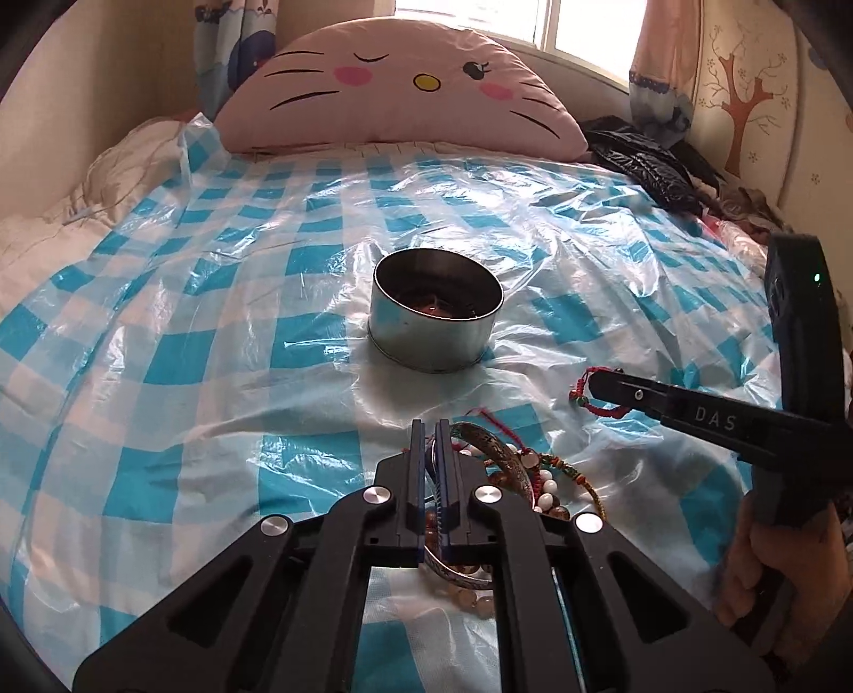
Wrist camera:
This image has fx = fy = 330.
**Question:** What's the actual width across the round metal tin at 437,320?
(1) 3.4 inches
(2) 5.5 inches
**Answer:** 1

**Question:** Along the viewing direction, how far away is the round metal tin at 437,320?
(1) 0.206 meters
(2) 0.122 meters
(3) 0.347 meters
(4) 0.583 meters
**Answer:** 1

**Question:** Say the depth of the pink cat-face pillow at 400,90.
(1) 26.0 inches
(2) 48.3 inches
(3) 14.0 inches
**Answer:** 1

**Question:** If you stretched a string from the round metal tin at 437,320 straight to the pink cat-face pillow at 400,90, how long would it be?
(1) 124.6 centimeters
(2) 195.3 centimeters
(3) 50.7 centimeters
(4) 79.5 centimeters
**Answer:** 4

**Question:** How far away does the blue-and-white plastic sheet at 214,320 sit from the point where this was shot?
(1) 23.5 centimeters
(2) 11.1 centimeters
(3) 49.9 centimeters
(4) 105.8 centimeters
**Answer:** 1

